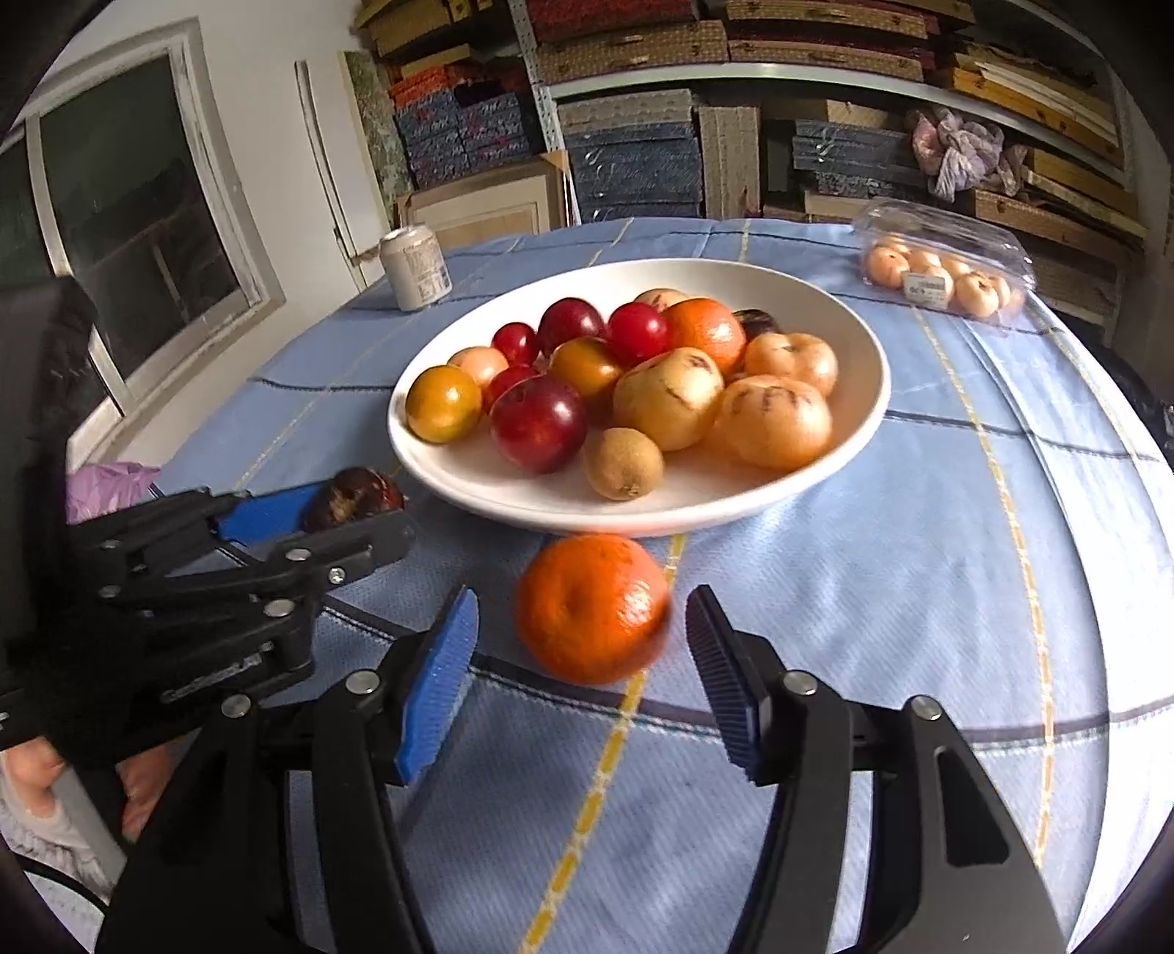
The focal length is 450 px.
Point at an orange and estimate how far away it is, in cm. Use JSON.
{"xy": [593, 597], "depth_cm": 11.4}
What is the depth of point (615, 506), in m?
0.17
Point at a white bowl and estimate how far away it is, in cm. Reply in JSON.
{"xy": [467, 461], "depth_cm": 20.7}
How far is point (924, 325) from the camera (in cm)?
25.2
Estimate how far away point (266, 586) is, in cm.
9.3
